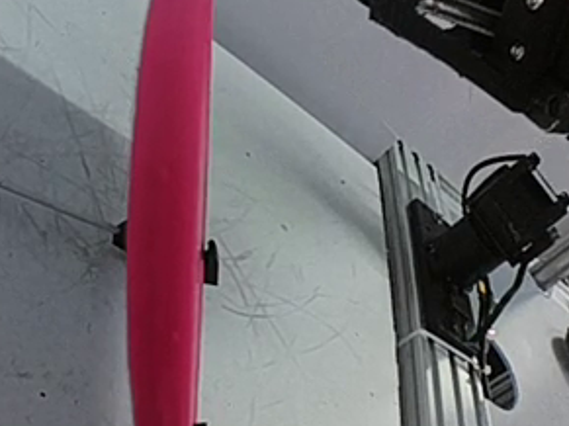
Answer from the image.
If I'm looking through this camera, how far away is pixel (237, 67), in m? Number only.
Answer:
0.690
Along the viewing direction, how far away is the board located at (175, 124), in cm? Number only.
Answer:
6.0
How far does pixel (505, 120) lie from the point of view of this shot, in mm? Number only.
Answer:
780
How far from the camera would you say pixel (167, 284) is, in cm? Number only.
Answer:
6.5
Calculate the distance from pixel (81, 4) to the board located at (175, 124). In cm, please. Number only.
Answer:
54.9
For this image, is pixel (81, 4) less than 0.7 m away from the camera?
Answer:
Yes.
